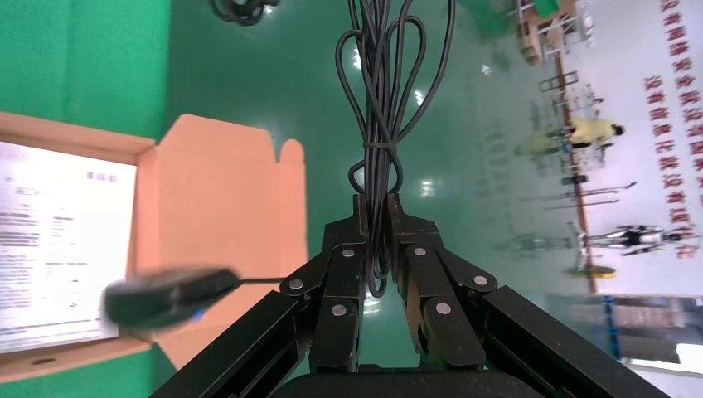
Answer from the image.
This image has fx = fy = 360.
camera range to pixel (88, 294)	40.1 centimetres
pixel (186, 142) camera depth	48.9 centimetres
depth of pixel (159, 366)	45.1 centimetres
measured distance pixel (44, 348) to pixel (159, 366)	12.5 centimetres
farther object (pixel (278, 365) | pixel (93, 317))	pixel (93, 317)
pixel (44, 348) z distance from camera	36.7 centimetres
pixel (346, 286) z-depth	9.7 centimetres
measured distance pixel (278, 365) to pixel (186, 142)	46.8 centimetres
